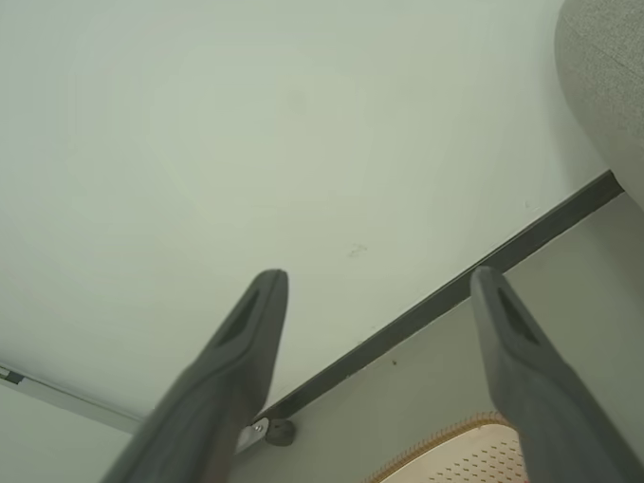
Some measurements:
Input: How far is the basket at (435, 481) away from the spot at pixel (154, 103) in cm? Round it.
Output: 56
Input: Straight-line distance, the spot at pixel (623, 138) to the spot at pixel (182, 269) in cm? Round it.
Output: 64
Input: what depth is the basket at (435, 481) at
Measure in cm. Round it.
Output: 51
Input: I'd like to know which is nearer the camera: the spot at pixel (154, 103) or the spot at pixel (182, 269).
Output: spot at pixel (154, 103)
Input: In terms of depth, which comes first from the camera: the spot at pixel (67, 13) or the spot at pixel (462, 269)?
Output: spot at pixel (67, 13)
